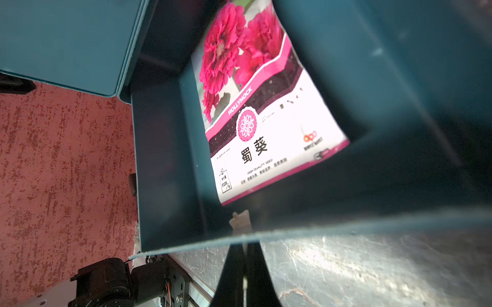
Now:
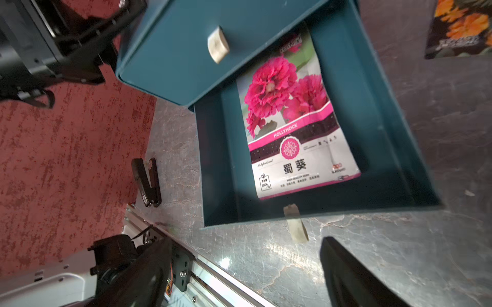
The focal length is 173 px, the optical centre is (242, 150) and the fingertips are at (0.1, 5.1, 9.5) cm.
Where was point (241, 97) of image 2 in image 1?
[196, 76]
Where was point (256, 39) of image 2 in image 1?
out of view
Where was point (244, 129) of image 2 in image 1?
[201, 114]
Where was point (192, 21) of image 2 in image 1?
out of view
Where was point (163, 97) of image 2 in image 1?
[85, 90]
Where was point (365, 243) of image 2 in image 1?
[394, 259]
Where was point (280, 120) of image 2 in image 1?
[233, 88]
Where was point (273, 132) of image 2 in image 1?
[227, 108]
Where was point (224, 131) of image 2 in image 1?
[183, 123]
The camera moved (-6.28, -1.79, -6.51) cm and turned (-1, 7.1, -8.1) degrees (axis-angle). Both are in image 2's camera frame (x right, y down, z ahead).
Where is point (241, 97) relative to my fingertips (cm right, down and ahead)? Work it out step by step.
In image 1: (196, 76)
Lens distortion: small
Corrected for the turn = (196, 76) rotated by (1, -7.1, 8.1) degrees = (184, 62)
Disparity in x = 184 − 241 = -57 px
Pixels from centre = 184 − 242 = -58 px
Depth = (focal length × move right − pixels from centre × move ahead) / disparity = (173 × (-6.28) − (-58) × (-6.51)) / (-57) = (-1086.44 − 377.58) / (-57) = -1464.02 / (-57) = 25.7 cm
Right of the camera ≈ -0.3 cm
Down from the camera ≈ -7.4 cm
Offset = (right, down, depth) − fingertips = (-0.3, -7.4, 25.7) − (0.1, 5.1, 9.5) = (-0.4, -12.5, 16.2) cm
Between the fingers? no
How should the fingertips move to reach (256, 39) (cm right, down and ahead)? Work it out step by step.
In image 1: out of view, so can't triangulate
Estimated depth ≈ 14.6 cm
Right of the camera ≈ 1.1 cm
Down from the camera ≈ -8.8 cm
Offset = (right, down, depth) − fingertips = (1.1, -8.8, 14.6) − (0.1, 5.1, 9.5) = (1.0, -13.9, 5.1) cm
Between the fingers? no
